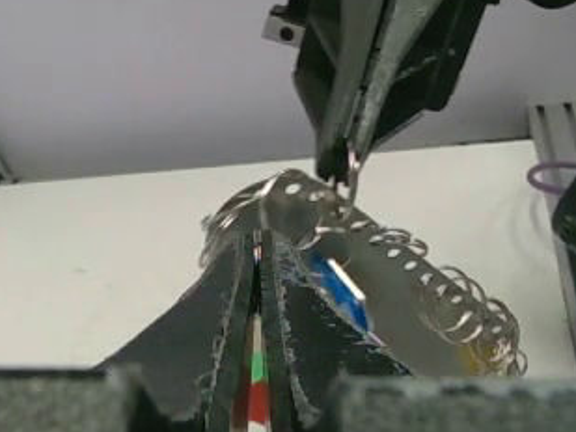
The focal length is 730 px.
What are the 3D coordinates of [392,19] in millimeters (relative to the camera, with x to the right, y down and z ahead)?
(32, -61, 225)

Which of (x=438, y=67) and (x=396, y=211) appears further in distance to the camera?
(x=396, y=211)

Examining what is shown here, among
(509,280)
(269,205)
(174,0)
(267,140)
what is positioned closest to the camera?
(269,205)

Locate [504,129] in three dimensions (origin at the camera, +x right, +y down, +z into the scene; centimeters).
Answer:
(26.3, -10.7, 89.5)

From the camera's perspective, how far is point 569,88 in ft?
2.762

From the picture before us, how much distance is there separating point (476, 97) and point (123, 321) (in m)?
0.479

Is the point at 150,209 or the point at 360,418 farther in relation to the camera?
the point at 150,209

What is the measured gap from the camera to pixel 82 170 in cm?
101.9

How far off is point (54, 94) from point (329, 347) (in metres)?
0.912

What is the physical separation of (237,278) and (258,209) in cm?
9.4

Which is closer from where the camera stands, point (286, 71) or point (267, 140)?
point (286, 71)

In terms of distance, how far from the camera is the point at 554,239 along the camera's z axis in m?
0.703

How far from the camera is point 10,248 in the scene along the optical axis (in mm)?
875

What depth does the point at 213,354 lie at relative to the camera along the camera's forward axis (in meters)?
0.086

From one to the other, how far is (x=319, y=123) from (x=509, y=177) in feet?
1.898

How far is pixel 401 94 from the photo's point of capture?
0.883ft

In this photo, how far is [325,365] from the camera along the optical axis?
0.272 ft

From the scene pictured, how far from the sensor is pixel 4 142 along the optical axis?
100.6 cm

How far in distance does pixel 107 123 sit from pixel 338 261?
789 mm

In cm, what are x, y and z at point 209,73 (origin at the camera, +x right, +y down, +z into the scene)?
(-9.5, -17.2, 87.0)

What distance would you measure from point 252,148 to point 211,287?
0.841m

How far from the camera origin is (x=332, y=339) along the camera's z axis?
0.300ft

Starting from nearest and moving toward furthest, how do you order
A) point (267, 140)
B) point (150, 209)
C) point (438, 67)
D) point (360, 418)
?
point (360, 418) < point (438, 67) < point (150, 209) < point (267, 140)
